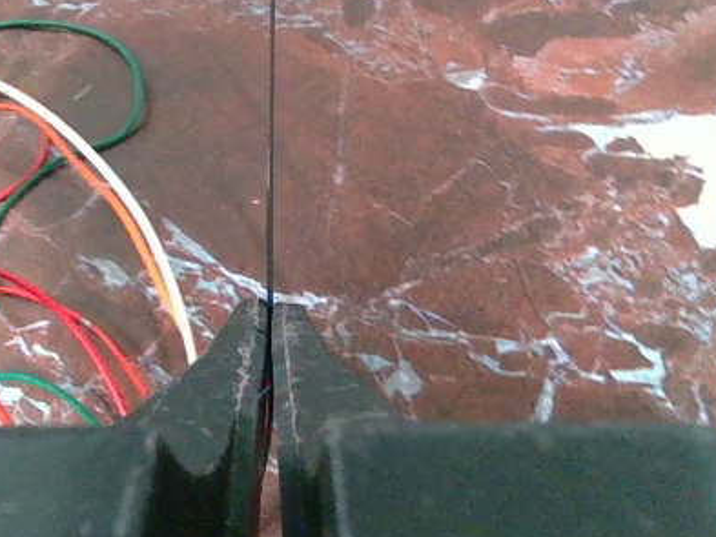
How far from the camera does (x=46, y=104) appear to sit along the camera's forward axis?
216 mm

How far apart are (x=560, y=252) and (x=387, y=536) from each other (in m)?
0.153

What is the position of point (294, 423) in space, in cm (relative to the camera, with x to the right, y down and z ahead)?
(-0.7, 1.8, 8.3)

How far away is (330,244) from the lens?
0.604 feet

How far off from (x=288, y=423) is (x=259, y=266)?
104 millimetres

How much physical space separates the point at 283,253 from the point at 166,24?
95mm

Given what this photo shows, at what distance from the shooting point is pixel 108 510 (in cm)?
3.1

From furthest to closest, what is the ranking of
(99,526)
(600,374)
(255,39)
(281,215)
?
(255,39)
(281,215)
(600,374)
(99,526)

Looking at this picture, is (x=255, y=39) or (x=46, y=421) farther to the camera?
(x=255, y=39)

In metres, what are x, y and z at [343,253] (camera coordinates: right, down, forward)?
(-0.004, -0.004, 0.183)

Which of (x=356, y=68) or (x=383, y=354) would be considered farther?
(x=356, y=68)

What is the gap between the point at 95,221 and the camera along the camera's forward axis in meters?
0.195

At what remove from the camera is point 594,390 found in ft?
0.533

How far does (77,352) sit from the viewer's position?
0.180 m

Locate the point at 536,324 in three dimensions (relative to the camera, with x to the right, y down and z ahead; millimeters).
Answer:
(40, 13, 170)

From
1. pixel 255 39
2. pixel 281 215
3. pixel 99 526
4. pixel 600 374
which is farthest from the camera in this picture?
pixel 255 39

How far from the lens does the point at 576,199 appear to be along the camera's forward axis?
7.14 inches

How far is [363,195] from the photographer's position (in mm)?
189

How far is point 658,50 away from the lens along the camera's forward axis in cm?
19.6

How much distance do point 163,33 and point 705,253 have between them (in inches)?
6.56

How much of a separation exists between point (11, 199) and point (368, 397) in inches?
6.12

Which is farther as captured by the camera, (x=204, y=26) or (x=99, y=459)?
(x=204, y=26)

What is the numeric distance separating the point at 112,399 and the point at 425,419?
7.6 cm
